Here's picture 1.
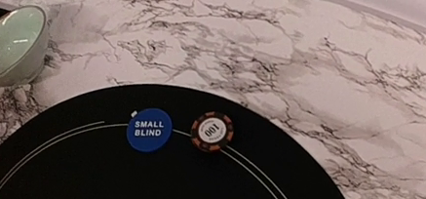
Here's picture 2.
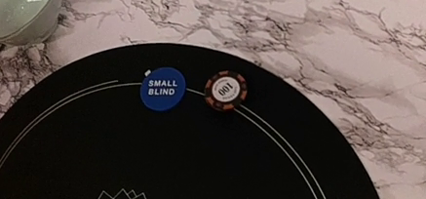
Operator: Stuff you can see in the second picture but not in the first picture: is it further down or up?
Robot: down
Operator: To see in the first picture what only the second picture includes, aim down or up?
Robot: down
